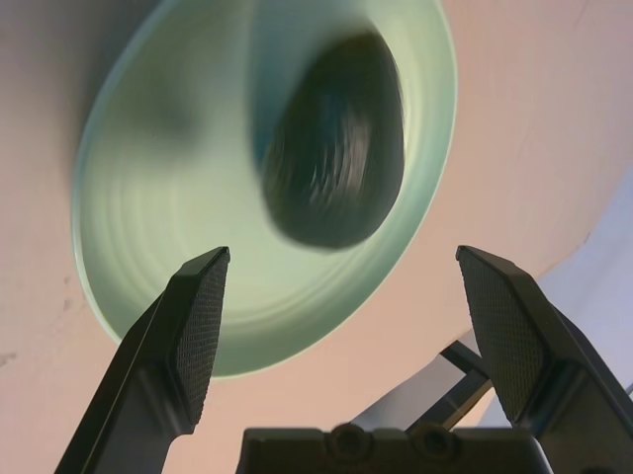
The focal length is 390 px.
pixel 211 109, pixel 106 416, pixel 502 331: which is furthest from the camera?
pixel 211 109

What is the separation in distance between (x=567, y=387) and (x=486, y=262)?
0.039 m

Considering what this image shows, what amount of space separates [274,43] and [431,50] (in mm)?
86

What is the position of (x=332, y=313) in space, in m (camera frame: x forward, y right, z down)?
(0.261, 0.014, 0.052)

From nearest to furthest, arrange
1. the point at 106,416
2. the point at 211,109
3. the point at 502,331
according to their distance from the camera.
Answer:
the point at 106,416 < the point at 502,331 < the point at 211,109

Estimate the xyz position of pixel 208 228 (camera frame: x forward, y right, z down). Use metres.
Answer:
(0.183, -0.048, -0.004)

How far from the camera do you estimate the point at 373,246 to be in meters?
0.264

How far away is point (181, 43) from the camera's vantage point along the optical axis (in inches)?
5.32

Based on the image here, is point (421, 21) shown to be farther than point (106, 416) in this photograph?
Yes

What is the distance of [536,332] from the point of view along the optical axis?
0.271 ft

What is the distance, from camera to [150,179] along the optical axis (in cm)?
15.3

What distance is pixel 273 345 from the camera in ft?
0.790

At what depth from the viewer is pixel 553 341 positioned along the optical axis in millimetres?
80

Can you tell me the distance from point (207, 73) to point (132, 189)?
5.3cm

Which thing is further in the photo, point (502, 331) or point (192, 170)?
point (192, 170)

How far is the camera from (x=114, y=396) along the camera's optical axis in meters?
0.071

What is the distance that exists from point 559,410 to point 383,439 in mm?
43

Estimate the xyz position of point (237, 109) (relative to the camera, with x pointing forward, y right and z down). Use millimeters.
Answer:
(162, -31, -53)

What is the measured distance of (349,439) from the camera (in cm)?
6.5

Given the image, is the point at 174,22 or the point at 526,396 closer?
the point at 526,396

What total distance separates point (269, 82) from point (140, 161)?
62 millimetres

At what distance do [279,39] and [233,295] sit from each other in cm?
13.1

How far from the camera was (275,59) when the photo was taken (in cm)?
15.9
